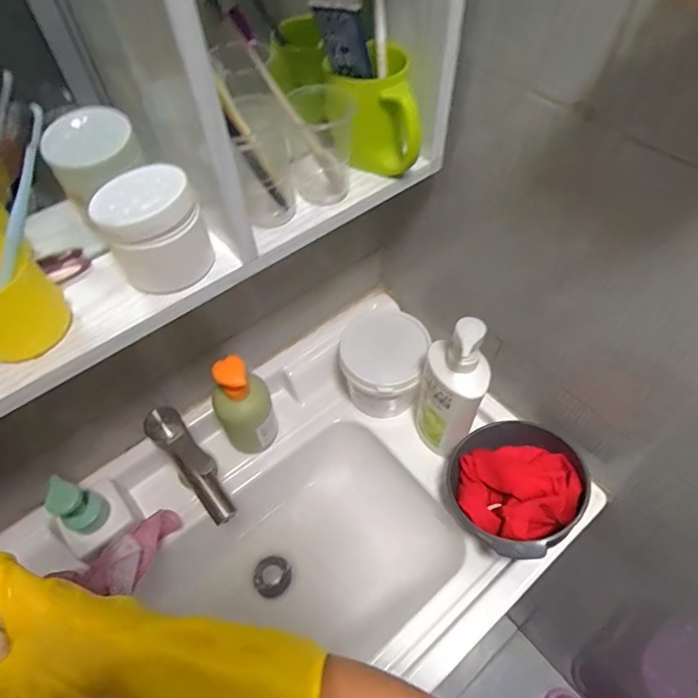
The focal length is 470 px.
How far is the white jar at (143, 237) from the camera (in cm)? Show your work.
Edges: (125, 172), (180, 291)
Physical size ~ 10.9 cm
Apparent size = sqrt((180 - 125)**2 + (291 - 172)**2) = 131 px
Distance = focal length * physical size / apparent size = 470 * 10.9 / 131 = 39.1 cm
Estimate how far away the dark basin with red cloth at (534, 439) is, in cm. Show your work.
Edges: (460, 442), (570, 530)
Physical size ~ 17.8 cm
Apparent size = sqrt((570 - 460)**2 + (530 - 442)**2) = 141 px
Distance = focal length * physical size / apparent size = 470 * 17.8 / 141 = 59.3 cm
